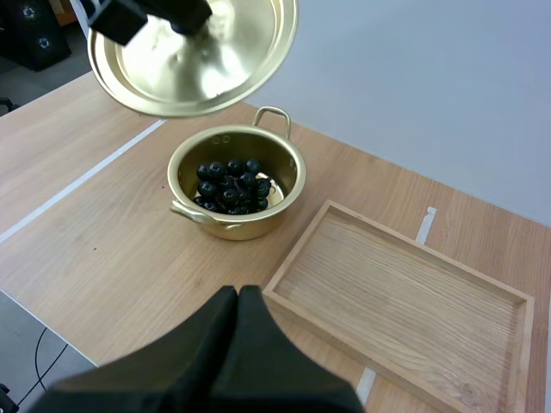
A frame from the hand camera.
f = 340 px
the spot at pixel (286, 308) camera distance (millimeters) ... 346
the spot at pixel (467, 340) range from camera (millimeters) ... 349
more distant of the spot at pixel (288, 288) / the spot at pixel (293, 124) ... spot at pixel (293, 124)
